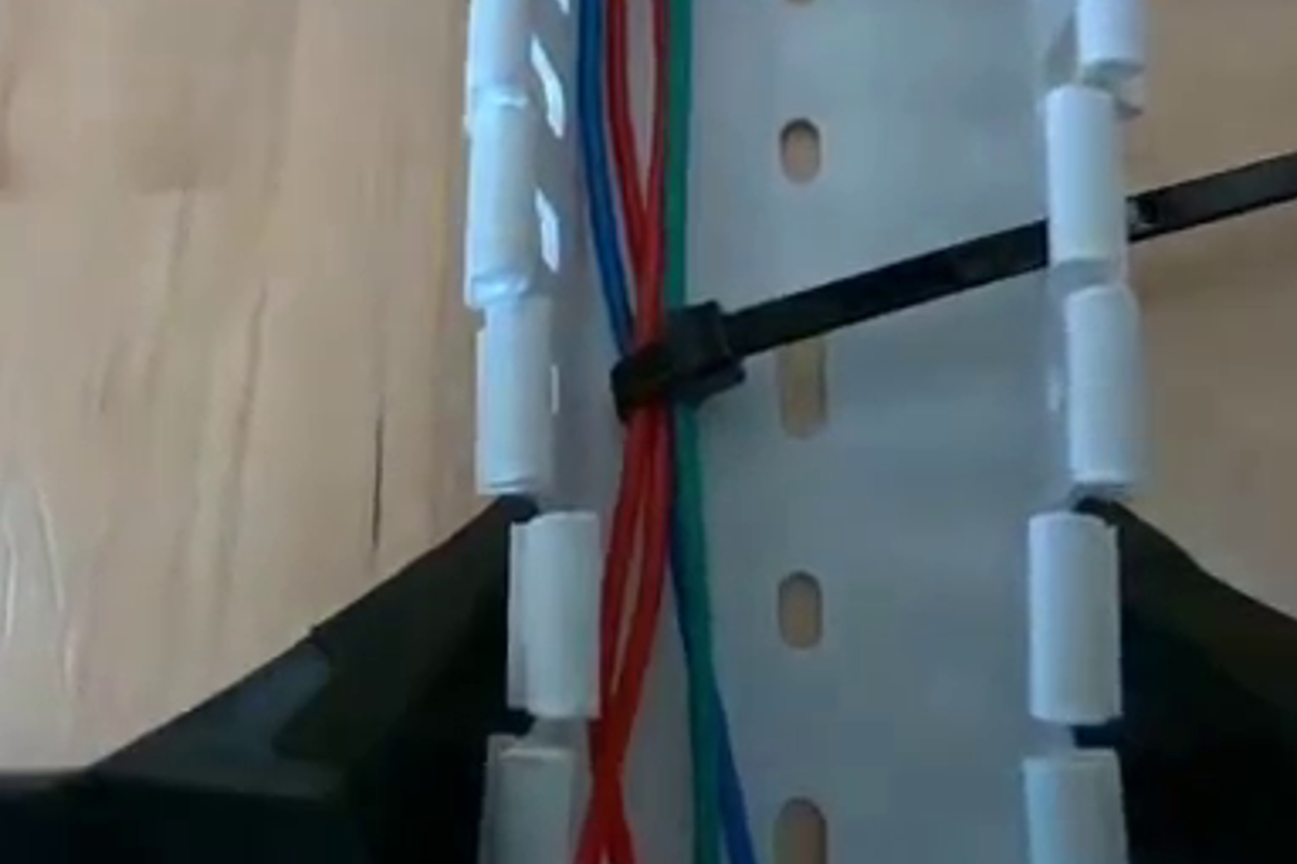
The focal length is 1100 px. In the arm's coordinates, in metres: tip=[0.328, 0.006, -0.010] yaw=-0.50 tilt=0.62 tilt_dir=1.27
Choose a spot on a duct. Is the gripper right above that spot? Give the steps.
Duct: at (899, 381)
Spot straight below the gripper: (789, 548)
Error right in the image ≈ 0.012 m
Error up in the image ≈ 0.017 m
Image right, in the arm's axes = (cos(yaw), sin(yaw)) = (cos(-0.50), sin(-0.50)) = (0.878, -0.479)
Image up, in the arm's axes = (-sin(yaw), cos(yaw)) = (0.479, 0.878)
Move = error right × image right + error up × image up = 0.012 × (0.878, -0.479) + 0.017 × (0.479, 0.878) = (0.019, 0.009) m
Target = tip + move = (0.328, 0.006) + (0.019, 0.009) = (0.347, 0.015) m
Distance to move = √(0.019² + 0.009²) = 0.021 m
Lined up (within 0.02 m)? 0.021 ≥ 0.02, so no
